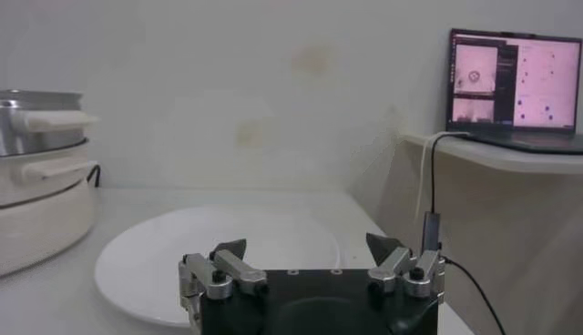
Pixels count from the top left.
Prompt: camera to the point at <331, 248> distance pls
(A) 433mm
(B) 767mm
Response: (A) 433mm

Prompt: Now determine: the grey laptop @ <510, 86> or the point at <51, 142>, which is farther from the camera?
(A) the grey laptop @ <510, 86>
(B) the point at <51, 142>
Response: (A) the grey laptop @ <510, 86>

Prompt: How far does the point at <112, 27> lie from the point of view of this shot?
(A) 1363mm
(B) 663mm
Response: (B) 663mm

Prompt: Range to the point at <60, 88>?
(A) 1256mm
(B) 679mm
Response: (B) 679mm

Prompt: How much farther than the point at <298, 234> is the point at <523, 290> from the camera?
(A) 704mm
(B) 235mm
(C) 407mm
Response: (C) 407mm

Prompt: How far off is the point at <523, 290> from the grey laptop @ <510, 86>?
(A) 1040mm
(B) 611mm
(C) 211mm
(D) 359mm
Response: (B) 611mm

Prompt: In this photo, does the point at <538, 295> lie less than 2000mm from the point the shot was taken from?
(A) No
(B) Yes
Response: (B) Yes

Prompt: Estimate the distance that separates the point at <112, 27> and the point at <60, 88>.
(A) 565mm
(B) 988mm
(C) 323mm
(D) 185mm
Response: (D) 185mm

